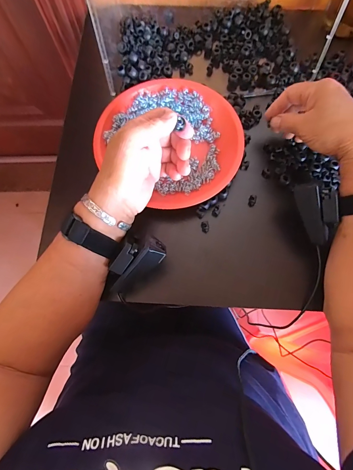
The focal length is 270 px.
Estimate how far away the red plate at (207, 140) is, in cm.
37.2
